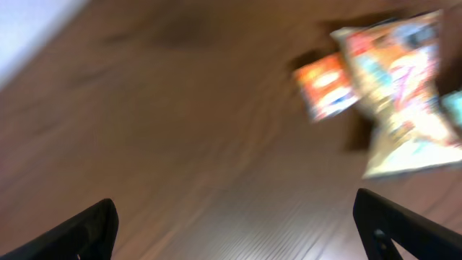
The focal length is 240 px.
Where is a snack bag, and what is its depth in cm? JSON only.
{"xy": [323, 79], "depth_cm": 33.2}
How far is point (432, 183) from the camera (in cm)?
33.1
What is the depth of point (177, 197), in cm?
33.7
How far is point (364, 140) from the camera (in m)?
0.338
